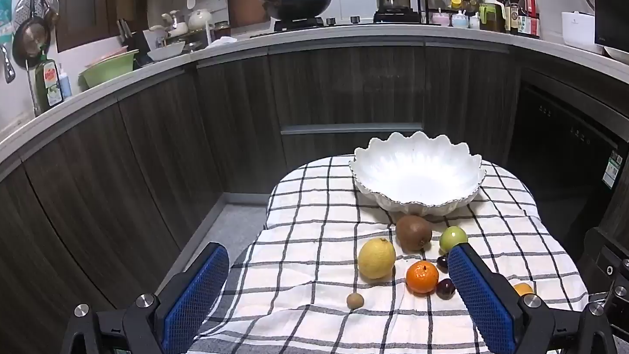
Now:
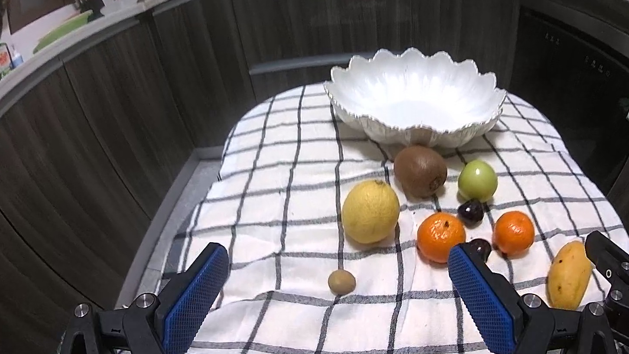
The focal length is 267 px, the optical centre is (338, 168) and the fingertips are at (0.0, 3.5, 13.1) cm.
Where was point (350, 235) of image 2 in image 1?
[362, 272]
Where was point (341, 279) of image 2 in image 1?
[355, 298]
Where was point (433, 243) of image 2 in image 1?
[415, 280]
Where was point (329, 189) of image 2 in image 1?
[349, 242]
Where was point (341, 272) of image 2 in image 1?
[355, 294]
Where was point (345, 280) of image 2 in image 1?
[357, 299]
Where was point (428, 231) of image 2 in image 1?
[412, 272]
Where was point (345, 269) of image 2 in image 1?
[357, 293]
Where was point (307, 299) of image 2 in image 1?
[332, 311]
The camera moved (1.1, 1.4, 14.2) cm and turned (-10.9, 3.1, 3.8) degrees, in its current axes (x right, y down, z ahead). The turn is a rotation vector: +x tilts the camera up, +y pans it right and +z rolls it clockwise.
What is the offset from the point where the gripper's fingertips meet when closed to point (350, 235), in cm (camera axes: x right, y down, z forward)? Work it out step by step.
Match in image 1: (362, 272)
Lens distortion: too large to triangulate
Estimated depth ≈ 24.7 cm
Right of the camera = (x - centre x) × depth / focal length = (350 - 338) × 24.7 / 267 = 1.1 cm
Down from the camera = (y - centre y) × depth / focal length = (235 - 168) × 24.7 / 267 = 6.2 cm
Offset = (right, down, depth) - fingertips = (1.1, 6.2, 24.7) - (0.0, 3.5, 13.1) = (1.1, 2.7, 11.6) cm
Would closing now pinch that exact spot? no
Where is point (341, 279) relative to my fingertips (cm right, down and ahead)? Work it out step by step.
Match in image 1: (355, 298)
Lens distortion: too large to triangulate
Estimated depth ≈ 21.1 cm
Right of the camera ≈ 0.3 cm
Down from the camera ≈ 9.3 cm
Offset = (right, down, depth) - fingertips = (0.3, 9.3, 21.1) - (0.0, 3.5, 13.1) = (0.3, 5.8, 8.0) cm
Would closing now pinch that exact spot? no
